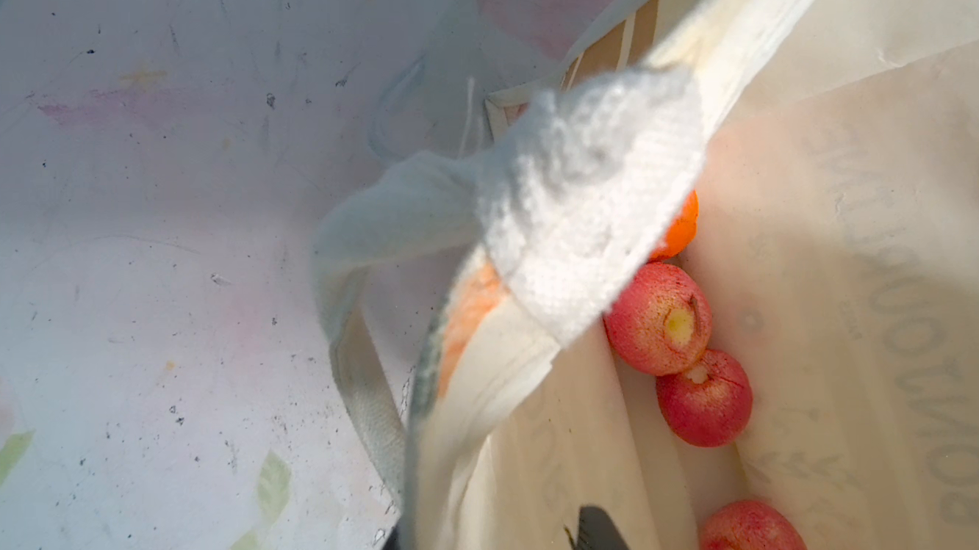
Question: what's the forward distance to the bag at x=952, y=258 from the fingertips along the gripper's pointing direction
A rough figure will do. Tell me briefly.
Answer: About 0.13 m along the axis.

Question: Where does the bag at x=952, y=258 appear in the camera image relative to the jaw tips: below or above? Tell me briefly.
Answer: The bag at x=952, y=258 appears above the jaw tips in the camera image.

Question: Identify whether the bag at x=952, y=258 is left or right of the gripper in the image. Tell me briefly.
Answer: I'd say right.

